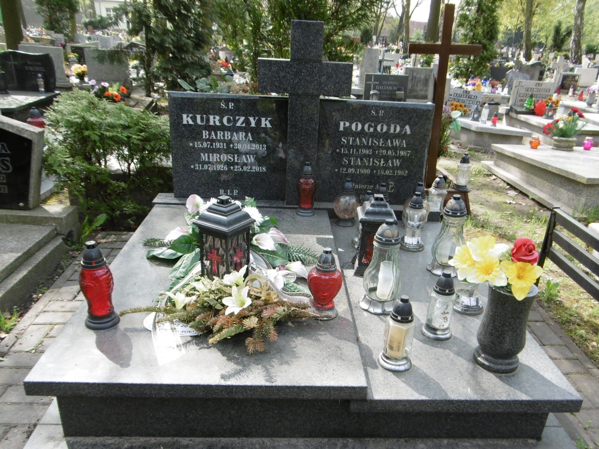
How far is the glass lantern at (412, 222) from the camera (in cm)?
254.6
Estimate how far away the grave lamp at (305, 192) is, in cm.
272.9
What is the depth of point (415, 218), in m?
2.480
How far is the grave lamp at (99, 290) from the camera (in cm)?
170.2
